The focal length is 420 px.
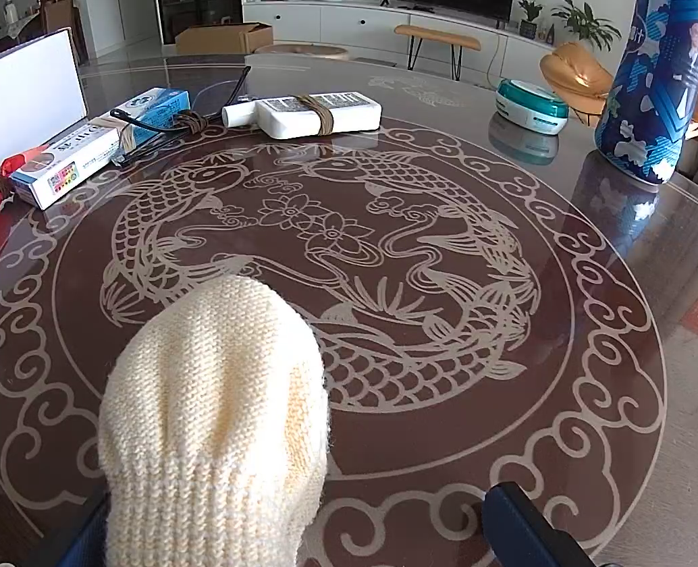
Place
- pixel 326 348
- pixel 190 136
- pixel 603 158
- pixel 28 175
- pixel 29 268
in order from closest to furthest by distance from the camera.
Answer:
pixel 326 348
pixel 29 268
pixel 28 175
pixel 190 136
pixel 603 158

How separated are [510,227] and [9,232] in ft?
0.978

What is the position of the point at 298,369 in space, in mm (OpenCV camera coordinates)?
(-11, 19, 91)

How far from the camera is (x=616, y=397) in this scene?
0.142 m

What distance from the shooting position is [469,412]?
0.434 feet

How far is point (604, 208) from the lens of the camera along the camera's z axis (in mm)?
258

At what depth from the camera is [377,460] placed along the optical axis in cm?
11.7

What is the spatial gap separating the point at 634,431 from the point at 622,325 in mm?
60

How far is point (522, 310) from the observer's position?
6.71 inches

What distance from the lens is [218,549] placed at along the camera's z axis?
0.064 metres

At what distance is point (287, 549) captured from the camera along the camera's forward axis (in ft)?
0.239

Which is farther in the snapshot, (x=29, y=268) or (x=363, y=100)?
(x=363, y=100)

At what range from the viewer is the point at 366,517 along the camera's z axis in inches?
4.08

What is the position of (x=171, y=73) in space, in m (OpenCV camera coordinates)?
(-0.207, -0.272, 0.438)

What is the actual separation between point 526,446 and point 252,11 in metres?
3.281

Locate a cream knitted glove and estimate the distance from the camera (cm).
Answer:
[210, 475], 7.2 cm

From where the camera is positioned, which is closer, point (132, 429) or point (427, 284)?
point (132, 429)

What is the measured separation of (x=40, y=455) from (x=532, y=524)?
152mm
